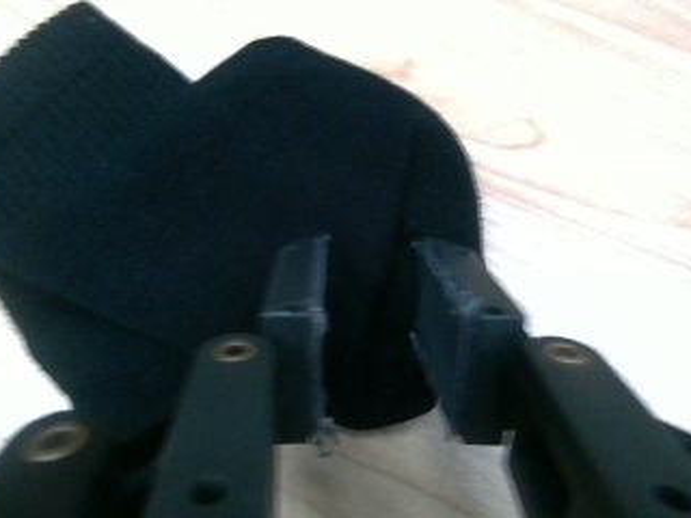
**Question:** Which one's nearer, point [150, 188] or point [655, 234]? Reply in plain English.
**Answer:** It looks like point [150, 188] is nearer.

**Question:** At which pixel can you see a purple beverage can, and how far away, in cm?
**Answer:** This image doesn't seem to have a purple beverage can in it.

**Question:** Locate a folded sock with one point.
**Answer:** [137, 184]

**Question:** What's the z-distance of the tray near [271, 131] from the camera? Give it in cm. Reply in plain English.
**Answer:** I can't spot any tray.

